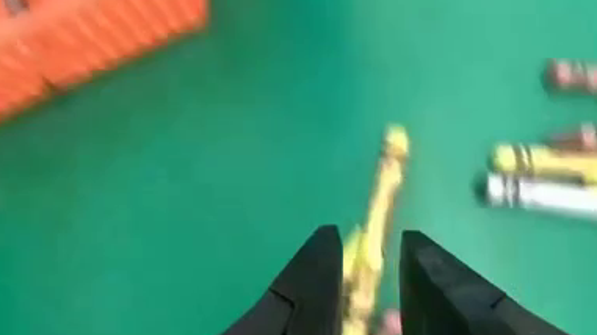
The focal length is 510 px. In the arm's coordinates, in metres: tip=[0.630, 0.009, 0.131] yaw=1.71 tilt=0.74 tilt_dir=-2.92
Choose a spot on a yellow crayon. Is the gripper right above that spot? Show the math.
Yellow crayon: pixel (369, 259)
Where the gripper would land: (371, 299)
Gap right in the image: about 0.000 m
Gap up in the image: about 0.014 m
Image right, in the arm's axes = (cos(yaw), sin(yaw)) = (cos(1.71), sin(1.71)) = (-0.139, 0.990)
Image up, in the arm's axes = (-sin(yaw), cos(yaw)) = (-0.990, -0.139)
Move = gap right * image right + gap up * image up = 0.000 * (-0.139, 0.990) + 0.014 * (-0.990, -0.139) = (-0.014, -0.002) m
Goal = tip + move = (0.630, 0.009) + (-0.014, -0.002) = (0.616, 0.007) m
Length of the move = sqrt((-0.014)^2 + (-0.002)^2) = 0.014 m
Lined up (within 0.02 m)? 0.014 < 0.02, so yes
